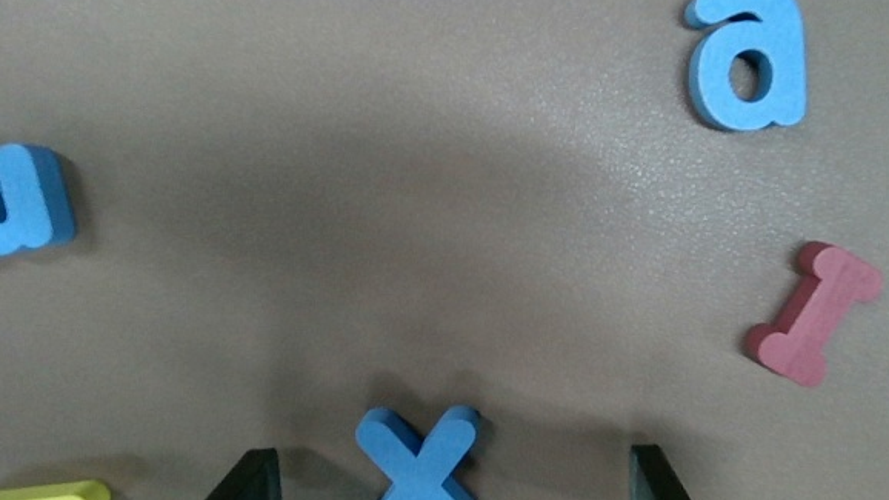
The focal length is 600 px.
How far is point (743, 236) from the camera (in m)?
0.141
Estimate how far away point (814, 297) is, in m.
0.135
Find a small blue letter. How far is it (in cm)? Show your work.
Location: (766, 39)
Opposite edges: (692, 57), (802, 50)
Span in pixels = sqrt((802 - 692)**2 + (57 - 50)**2) = 110 px
True span ~ 2.4 cm
Distance = focal length * true span / span in pixels = 600 * 2.4 / 110 = 13.1 cm
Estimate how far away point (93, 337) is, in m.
0.145
